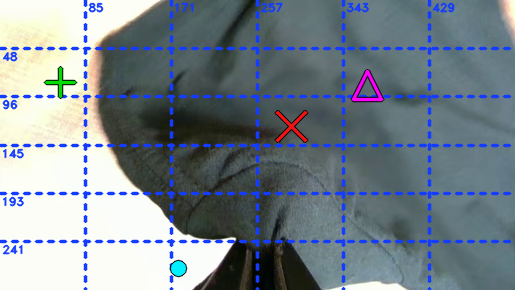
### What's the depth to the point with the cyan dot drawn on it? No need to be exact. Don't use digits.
Twenty-six centimetres.

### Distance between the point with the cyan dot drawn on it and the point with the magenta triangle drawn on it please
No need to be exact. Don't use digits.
Twenty-four centimetres.

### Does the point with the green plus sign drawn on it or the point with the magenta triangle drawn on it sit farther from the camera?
The point with the magenta triangle drawn on it.

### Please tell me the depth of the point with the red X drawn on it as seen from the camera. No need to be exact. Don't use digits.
Twenty-five centimetres.

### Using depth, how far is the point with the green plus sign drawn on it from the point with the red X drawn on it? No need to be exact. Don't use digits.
Seventeen centimetres.

